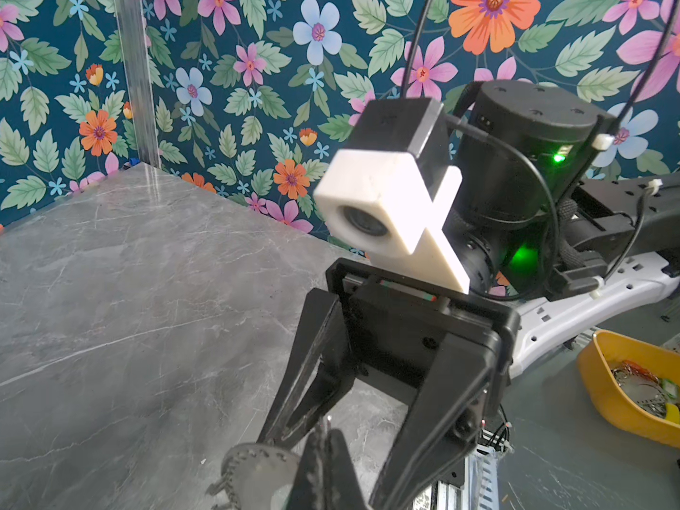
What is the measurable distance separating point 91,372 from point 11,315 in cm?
14.7

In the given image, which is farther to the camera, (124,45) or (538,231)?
(124,45)

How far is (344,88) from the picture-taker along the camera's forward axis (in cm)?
59.8

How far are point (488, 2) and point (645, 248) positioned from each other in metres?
0.400

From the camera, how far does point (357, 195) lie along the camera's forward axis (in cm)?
10.6

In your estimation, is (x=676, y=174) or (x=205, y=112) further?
(x=205, y=112)

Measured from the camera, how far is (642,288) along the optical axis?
1.064 feet

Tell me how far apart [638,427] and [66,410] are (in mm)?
812

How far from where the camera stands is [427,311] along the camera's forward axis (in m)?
0.151

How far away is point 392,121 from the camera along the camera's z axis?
0.106 m

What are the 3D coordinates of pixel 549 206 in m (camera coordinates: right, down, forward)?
(0.111, -0.024, 0.176)

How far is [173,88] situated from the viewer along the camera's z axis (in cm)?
69.2

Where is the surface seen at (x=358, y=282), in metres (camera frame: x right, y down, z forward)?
(0.009, 0.015, 0.182)

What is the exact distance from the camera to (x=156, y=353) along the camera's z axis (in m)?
0.433

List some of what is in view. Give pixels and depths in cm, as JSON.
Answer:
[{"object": "yellow bin", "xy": [622, 412], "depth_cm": 51.3}]

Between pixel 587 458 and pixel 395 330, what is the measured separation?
1.765 feet

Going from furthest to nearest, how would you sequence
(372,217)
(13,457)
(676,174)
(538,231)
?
(13,457) → (676,174) → (538,231) → (372,217)

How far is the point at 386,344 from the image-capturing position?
0.567ft
